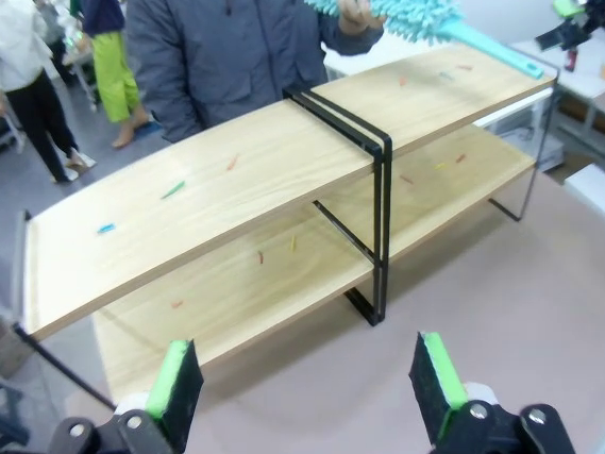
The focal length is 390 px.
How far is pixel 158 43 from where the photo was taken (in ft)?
2.21

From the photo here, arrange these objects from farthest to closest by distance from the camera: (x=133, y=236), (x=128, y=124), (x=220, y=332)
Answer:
(x=128, y=124), (x=220, y=332), (x=133, y=236)

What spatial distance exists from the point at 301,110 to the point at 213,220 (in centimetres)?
21.4

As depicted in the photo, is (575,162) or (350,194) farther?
(575,162)

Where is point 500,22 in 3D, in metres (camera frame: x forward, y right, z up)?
(1.799, 1.131, 1.182)

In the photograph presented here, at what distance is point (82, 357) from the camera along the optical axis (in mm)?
1399

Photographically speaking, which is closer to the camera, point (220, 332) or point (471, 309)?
point (220, 332)

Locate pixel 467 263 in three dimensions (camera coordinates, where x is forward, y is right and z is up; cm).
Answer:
(70.0, 31.9, -6.8)

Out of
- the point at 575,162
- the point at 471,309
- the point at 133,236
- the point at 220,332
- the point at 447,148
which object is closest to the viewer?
the point at 133,236

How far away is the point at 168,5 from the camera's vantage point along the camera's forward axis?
0.64 meters

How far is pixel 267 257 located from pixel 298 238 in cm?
5.7

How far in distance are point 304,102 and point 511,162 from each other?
42.3 cm

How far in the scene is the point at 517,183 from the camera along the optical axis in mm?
837

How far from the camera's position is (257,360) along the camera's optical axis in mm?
617

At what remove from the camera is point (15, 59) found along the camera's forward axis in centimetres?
154.6

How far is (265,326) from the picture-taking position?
0.48 m

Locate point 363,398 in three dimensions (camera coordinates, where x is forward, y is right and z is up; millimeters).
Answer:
(550, 94, -263)

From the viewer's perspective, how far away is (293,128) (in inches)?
18.36

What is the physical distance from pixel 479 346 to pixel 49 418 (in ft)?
5.39

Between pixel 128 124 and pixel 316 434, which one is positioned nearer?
pixel 316 434

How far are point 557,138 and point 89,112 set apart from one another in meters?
3.86

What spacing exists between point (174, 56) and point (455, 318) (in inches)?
28.90

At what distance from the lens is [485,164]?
0.65 metres
